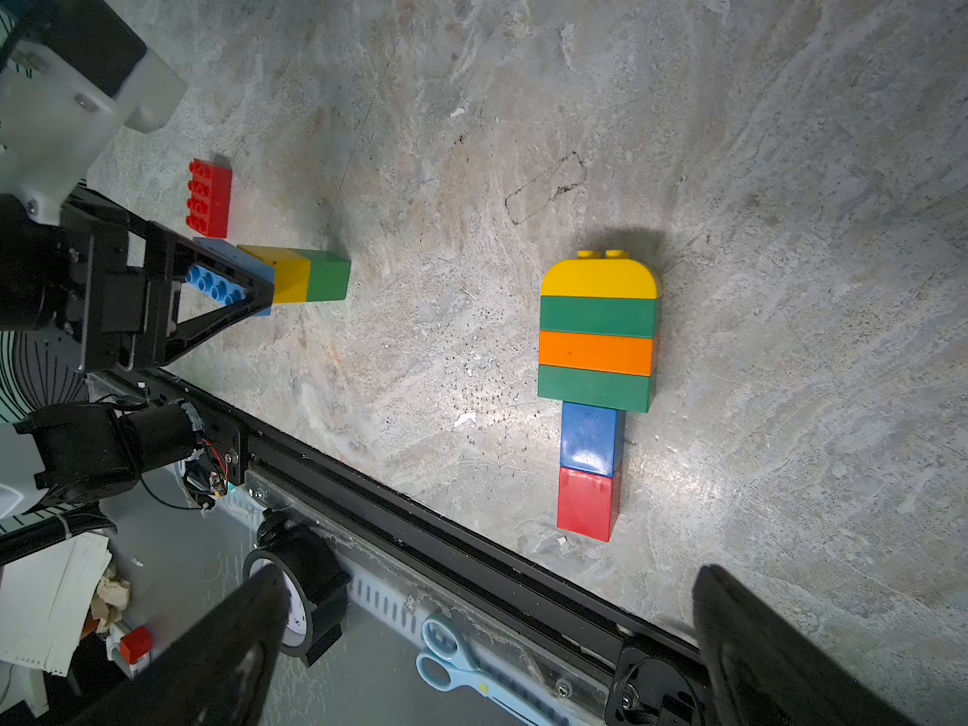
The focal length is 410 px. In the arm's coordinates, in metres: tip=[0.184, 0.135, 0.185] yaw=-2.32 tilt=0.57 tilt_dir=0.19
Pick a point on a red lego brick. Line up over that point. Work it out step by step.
Red lego brick: at (589, 492)
Where the gripper would land: (612, 420)
Offset right in the picture ≈ -0.011 m
Offset up in the picture ≈ -0.043 m
Picture right, in the arm's axes = (cos(yaw), sin(yaw)) = (cos(-2.32), sin(-2.32)) = (-0.681, -0.732)
Picture up, in the arm's axes = (-sin(yaw), cos(yaw)) = (0.732, -0.681)
Move = offset right × picture right + offset up × picture up = -0.011 × (-0.681, -0.732) + (-0.043) × (0.732, -0.681) = (-0.024, 0.037) m
Target = tip + move = (0.184, 0.135) + (-0.024, 0.037) = (0.160, 0.172) m
Length of the move = √((-0.024)² + 0.037²) = 0.044 m
Already lined up (within 0.02 m)? 0.044 ≥ 0.02, so no
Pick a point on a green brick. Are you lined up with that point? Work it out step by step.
Green brick: at (617, 391)
Where the gripper would land: (612, 420)
Offset right in the picture ≈ 0.002 m
Offset up in the picture ≈ 0.015 m
Picture right, in the arm's axes = (cos(yaw), sin(yaw)) = (cos(-2.32), sin(-2.32)) = (-0.681, -0.732)
Picture up, in the arm's axes = (-sin(yaw), cos(yaw)) = (0.732, -0.681)
Move = offset right × picture right + offset up × picture up = 0.002 × (-0.681, -0.732) + 0.015 × (0.732, -0.681) = (0.010, -0.012) m
Target = tip + move = (0.184, 0.135) + (0.010, -0.012) = (0.194, 0.123) m
Length of the move = √(0.010² + (-0.012)²) = 0.016 m
Lined up (within 0.02 m)? 0.016 < 0.02, so yes
